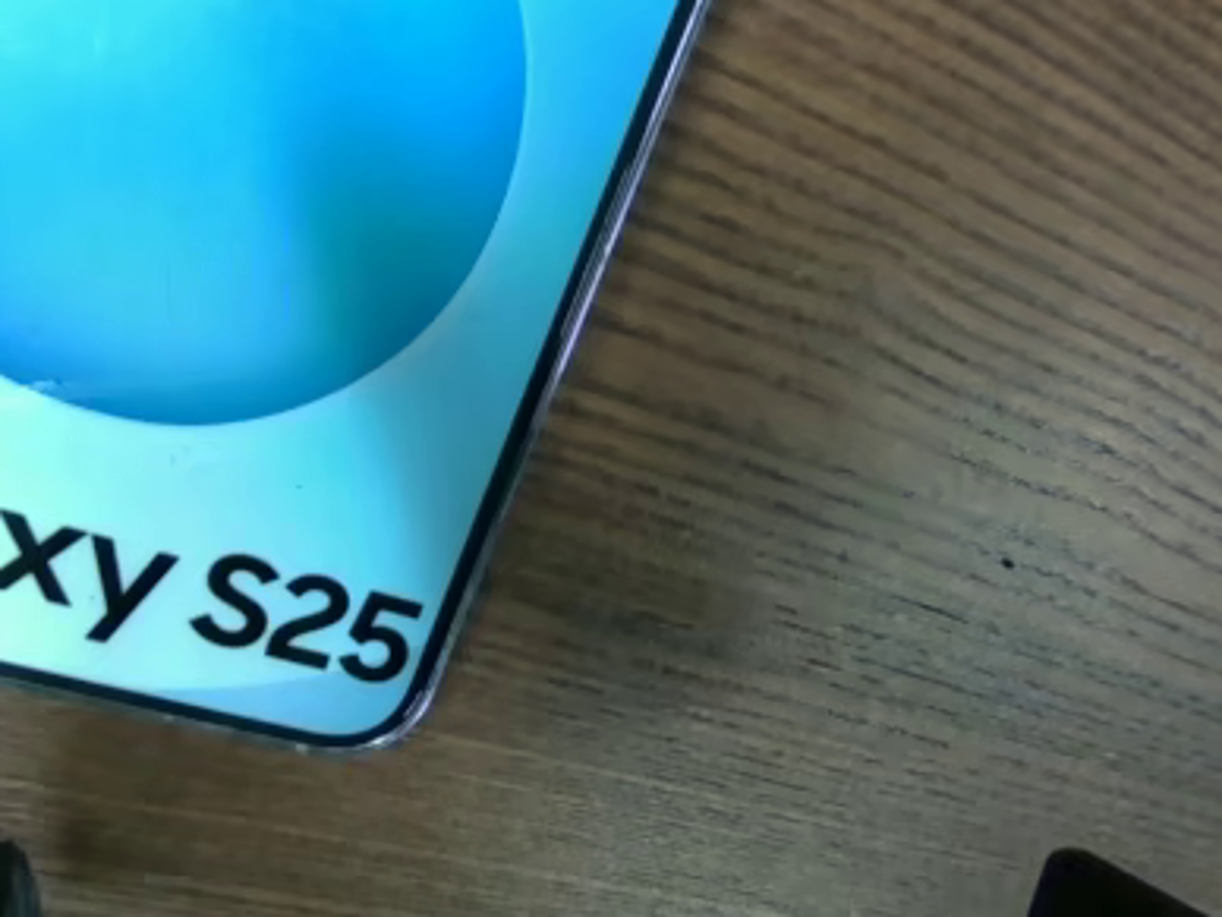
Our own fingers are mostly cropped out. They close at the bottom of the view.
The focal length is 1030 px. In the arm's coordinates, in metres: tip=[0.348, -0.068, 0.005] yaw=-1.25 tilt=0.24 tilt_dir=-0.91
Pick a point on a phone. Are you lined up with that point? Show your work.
Phone: pixel (77, 266)
Going straight down, the gripper lands at: (504, 787)
Error right in the image ≈ -0.034 m
Error up in the image ≈ 0.058 m
Image right, in the arm's axes = (cos(yaw), sin(yaw)) = (cos(-1.25), sin(-1.25)) = (0.315, -0.949)
Image up, in the arm's axes = (-sin(yaw), cos(yaw)) = (0.949, 0.315)
Move = error right · image right + error up · image up = -0.034 · (0.315, -0.949) + 0.058 · (0.949, 0.315) = (0.044, 0.051) m
Target = tip + move = (0.348, -0.068) + (0.044, 0.051) = (0.392, -0.017) m
Length of the move = √(0.044² + 0.051²) = 0.067 m
Lined up (within 0.02 m)? 0.067 ≥ 0.02, so no
